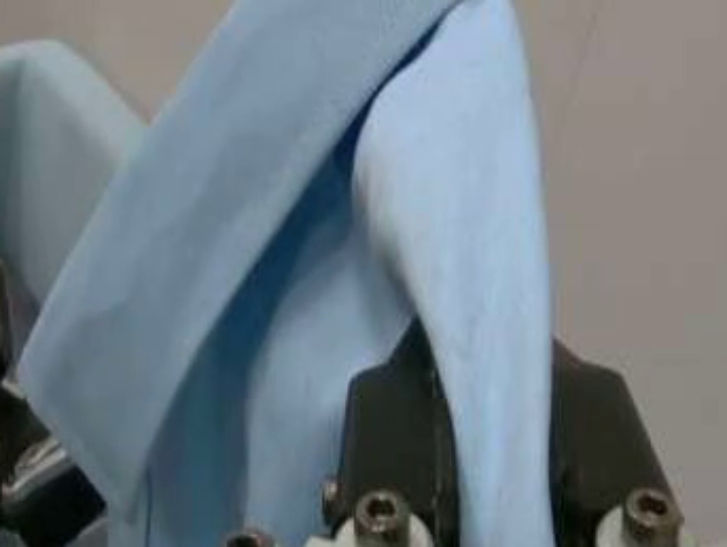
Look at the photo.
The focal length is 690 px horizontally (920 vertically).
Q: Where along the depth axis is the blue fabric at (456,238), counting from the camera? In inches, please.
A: 5in
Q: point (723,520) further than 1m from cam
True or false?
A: false
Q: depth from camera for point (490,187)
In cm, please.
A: 12cm
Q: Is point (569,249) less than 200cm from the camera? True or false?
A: true
